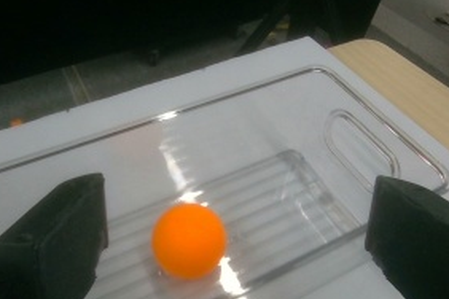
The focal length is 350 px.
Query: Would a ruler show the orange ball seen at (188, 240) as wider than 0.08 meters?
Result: Nope
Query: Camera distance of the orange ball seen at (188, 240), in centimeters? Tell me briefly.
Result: Measured from the camera, the orange ball seen at (188, 240) is 17.5 centimeters away.
